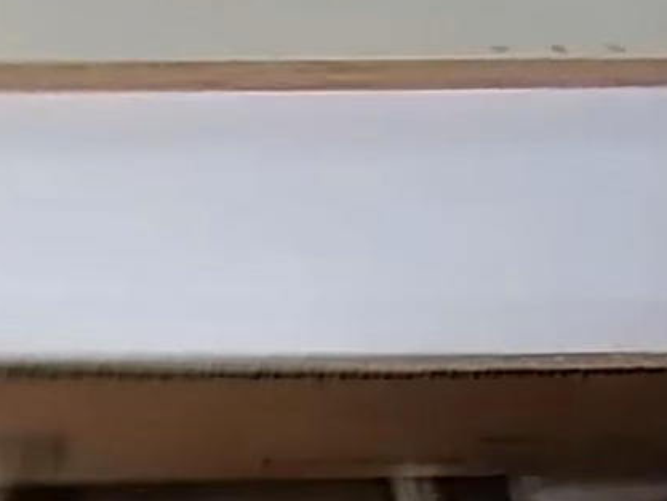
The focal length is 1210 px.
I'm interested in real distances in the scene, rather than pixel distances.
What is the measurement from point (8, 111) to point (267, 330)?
0.616 feet

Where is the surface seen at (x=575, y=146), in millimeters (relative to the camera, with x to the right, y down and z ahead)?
(130, -58, 678)

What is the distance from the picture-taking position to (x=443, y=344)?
2.248 ft

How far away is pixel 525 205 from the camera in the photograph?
678mm

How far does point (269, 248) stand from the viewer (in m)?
0.662

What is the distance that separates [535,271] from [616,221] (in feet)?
0.169

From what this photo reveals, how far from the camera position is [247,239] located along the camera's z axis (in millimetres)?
662

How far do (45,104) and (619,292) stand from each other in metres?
0.329

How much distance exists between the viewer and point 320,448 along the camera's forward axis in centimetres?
51.6

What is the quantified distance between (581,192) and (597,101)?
5.2cm

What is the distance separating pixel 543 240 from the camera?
680 millimetres

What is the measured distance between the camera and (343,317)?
67.9 centimetres

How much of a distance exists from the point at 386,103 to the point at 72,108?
172mm

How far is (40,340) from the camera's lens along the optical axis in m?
0.656

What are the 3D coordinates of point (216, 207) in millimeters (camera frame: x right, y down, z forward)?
(-64, -24, 654)

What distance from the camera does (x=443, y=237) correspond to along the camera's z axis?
673mm

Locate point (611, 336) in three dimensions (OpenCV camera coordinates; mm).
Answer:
(150, 46, 689)
